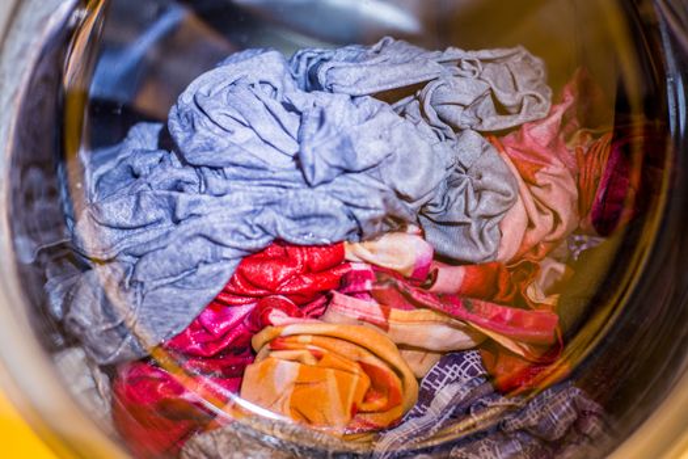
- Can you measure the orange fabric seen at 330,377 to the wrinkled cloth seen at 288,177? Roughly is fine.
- The Euclidean distance from the orange fabric seen at 330,377 to the wrinkled cloth seen at 288,177 measures 5 in.
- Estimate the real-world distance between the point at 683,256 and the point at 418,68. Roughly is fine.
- The Euclidean distance from the point at 683,256 to the point at 418,68 measures 7 in.
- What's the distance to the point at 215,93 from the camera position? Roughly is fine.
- Along the camera's viewing axis, the point at 215,93 is 20 in out.
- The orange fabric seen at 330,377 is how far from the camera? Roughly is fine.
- Looking through the camera, the orange fabric seen at 330,377 is about 20 in away.
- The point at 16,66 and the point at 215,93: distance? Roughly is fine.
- The point at 16,66 and the point at 215,93 sit about 4 in from each other.
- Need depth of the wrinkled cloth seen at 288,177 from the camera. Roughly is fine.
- Relative to the camera, the wrinkled cloth seen at 288,177 sits at a depth of 19 in.
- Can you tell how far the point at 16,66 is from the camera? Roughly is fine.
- In this image, the depth of the point at 16,66 is roughly 18 in.
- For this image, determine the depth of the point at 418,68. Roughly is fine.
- Measured from the camera, the point at 418,68 is 21 in away.
